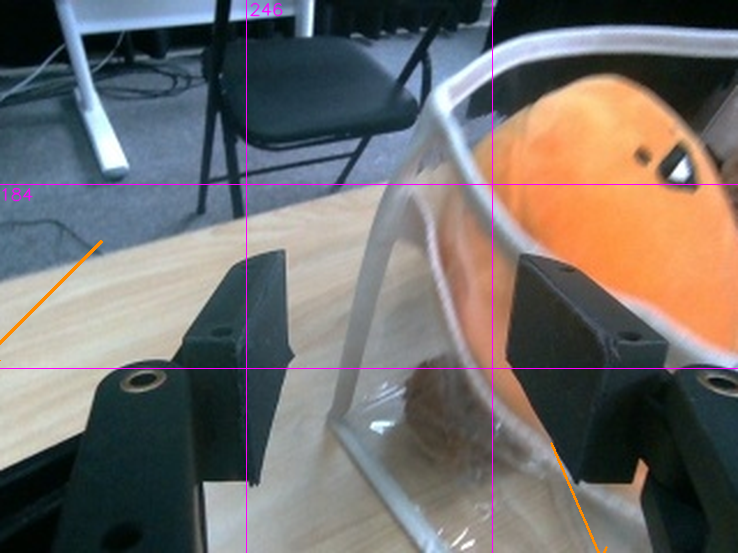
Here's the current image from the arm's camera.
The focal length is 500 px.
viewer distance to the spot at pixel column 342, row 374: 0.264 meters
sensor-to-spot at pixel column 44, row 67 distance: 1.640 meters
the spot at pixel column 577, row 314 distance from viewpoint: 0.080 meters
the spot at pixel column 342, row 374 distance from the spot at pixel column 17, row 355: 0.207 meters
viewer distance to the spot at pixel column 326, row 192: 1.448 meters
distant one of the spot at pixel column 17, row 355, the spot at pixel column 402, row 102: the spot at pixel column 402, row 102
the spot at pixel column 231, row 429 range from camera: 0.075 meters
